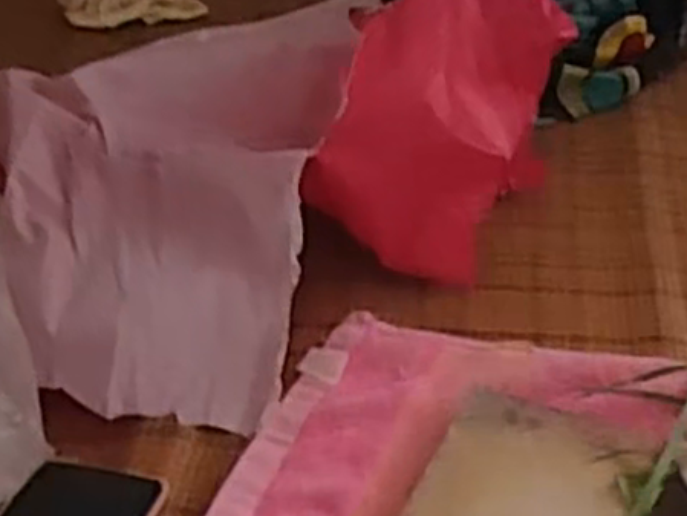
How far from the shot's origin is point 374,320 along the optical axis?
670mm

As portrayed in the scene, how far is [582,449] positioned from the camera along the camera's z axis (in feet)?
1.808

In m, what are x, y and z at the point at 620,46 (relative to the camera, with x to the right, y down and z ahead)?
(0.220, -0.168, 0.879)

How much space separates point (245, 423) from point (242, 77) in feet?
0.869

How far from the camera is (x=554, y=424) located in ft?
1.863

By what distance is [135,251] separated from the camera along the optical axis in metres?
0.648

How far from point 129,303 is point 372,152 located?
163 millimetres

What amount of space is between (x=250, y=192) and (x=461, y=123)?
13.7 centimetres

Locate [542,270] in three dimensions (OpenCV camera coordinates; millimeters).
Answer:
(127, 8, 713)

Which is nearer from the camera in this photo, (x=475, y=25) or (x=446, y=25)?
(x=446, y=25)

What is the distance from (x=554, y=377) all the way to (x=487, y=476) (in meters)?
0.098

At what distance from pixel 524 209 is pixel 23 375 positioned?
35.4 cm

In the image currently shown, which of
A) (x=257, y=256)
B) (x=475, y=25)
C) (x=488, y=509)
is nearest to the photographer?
(x=488, y=509)

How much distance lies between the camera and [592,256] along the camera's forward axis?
28.36 inches

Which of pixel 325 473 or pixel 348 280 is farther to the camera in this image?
pixel 348 280

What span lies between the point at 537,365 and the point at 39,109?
1.062 feet

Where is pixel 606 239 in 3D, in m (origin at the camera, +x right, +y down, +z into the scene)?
(0.174, -0.012, 0.734)

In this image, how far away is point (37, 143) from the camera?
664mm

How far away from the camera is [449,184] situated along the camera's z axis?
691mm

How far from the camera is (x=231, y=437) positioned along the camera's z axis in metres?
0.612

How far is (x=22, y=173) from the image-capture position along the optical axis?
2.147ft

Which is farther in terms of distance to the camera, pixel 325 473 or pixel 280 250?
pixel 280 250

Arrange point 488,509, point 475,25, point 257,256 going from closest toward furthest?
1. point 488,509
2. point 257,256
3. point 475,25
